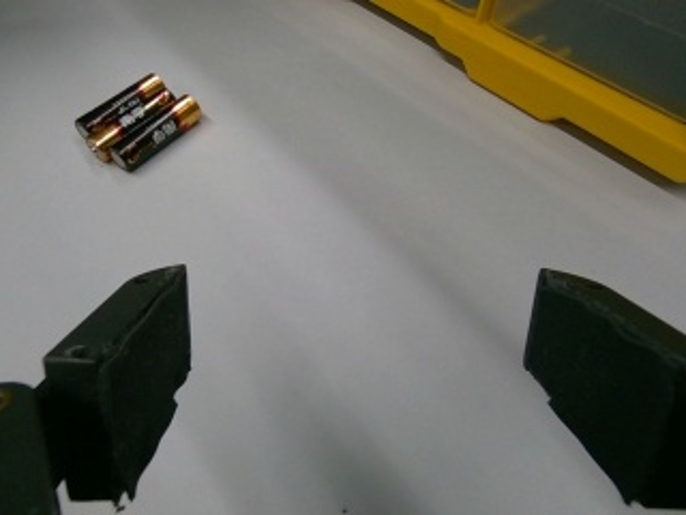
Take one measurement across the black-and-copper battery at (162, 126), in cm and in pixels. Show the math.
Physical size ≈ 5.0 cm
Edges: (116, 162), (195, 102)
Size in pixels = √((195 − 116)² + (162 − 102)²) = 99 px
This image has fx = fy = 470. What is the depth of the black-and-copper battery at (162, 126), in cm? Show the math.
Depth = focal length × physical size / size in pixels = 470 × 5.0 / 99 = 23.7 cm
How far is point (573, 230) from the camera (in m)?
0.197
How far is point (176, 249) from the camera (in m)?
0.199
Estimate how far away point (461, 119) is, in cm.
24.0
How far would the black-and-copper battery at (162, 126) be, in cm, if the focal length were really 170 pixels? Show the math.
Depth = focal length × physical size / size in pixels = 170 × 5.0 / 99 = 8.6 cm
